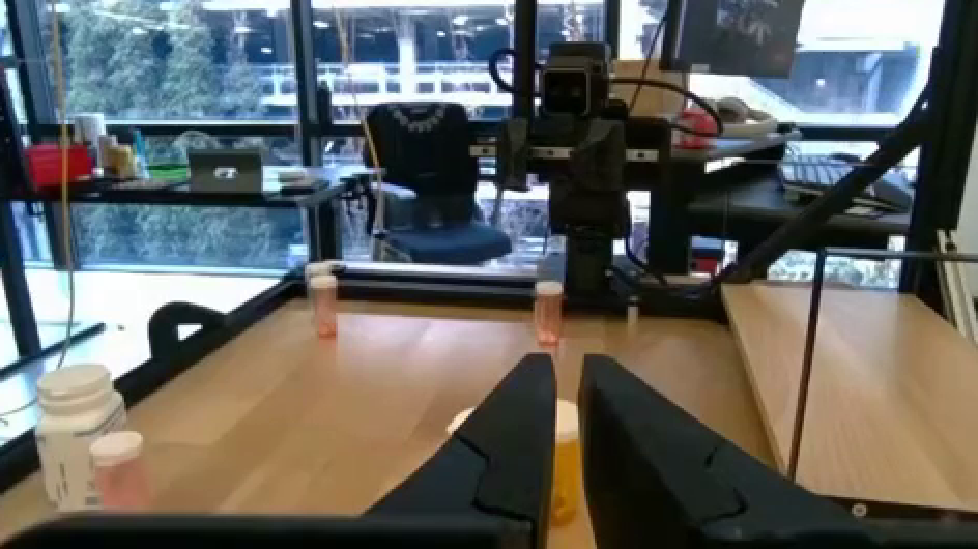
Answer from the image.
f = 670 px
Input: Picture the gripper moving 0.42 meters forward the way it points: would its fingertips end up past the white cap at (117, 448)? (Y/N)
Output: Y
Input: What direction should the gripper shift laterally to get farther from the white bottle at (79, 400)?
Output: right
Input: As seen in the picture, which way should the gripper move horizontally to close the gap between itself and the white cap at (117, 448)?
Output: left
